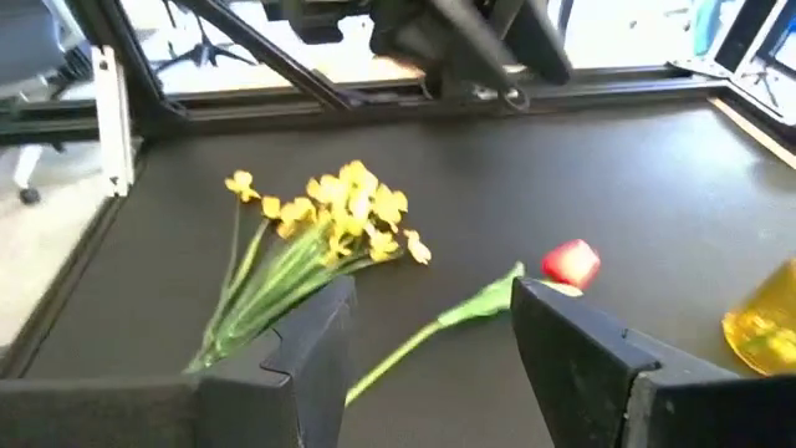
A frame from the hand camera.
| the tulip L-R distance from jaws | right 11.0 centimetres |
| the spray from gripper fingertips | 23.9 centimetres |
